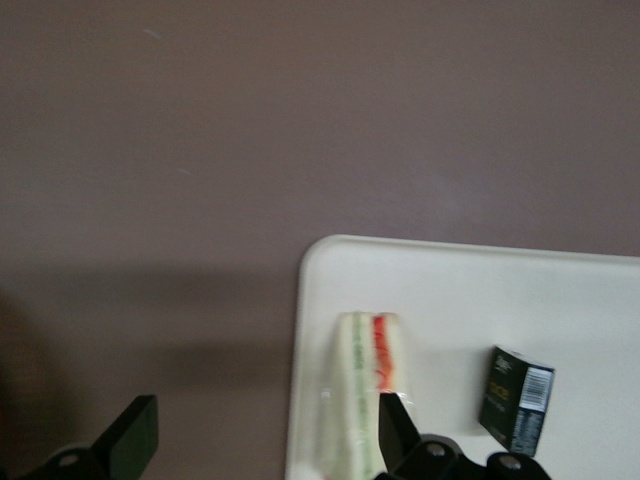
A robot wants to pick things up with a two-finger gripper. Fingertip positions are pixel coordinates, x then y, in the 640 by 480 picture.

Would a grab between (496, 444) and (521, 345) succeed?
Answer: Yes

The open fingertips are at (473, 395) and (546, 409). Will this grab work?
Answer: Yes

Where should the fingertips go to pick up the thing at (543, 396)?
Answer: [[471, 389], [554, 392]]

